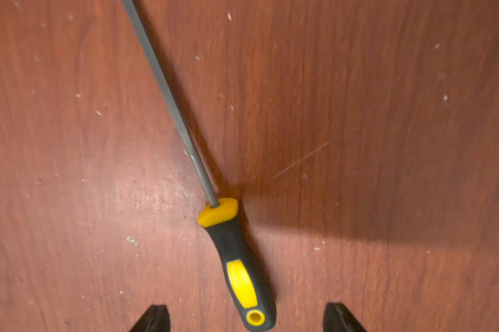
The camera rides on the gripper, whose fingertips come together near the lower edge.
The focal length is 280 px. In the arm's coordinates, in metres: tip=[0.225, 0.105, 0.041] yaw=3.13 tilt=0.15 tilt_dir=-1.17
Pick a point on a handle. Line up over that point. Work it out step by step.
Handle: at (238, 260)
Going straight down, the gripper lands at: (256, 276)
Error right in the picture ≈ -0.007 m
Error up in the picture ≈ 0.008 m
Picture right, in the arm's axes = (cos(yaw), sin(yaw)) = (cos(3.13), sin(3.13)) = (-1.000, 0.012)
Picture up, in the arm's axes = (-sin(yaw), cos(yaw)) = (-0.012, -1.000)
Move = error right × picture right + error up × picture up = -0.007 × (-1.000, 0.012) + 0.008 × (-0.012, -1.000) = (0.007, -0.008) m
Target = tip + move = (0.225, 0.105) + (0.007, -0.008) = (0.232, 0.097) m
Length of the move = √(0.007² + (-0.008)²) = 0.011 m
Lined up before moving (within 0.02 m)? 0.011 < 0.02, so yes
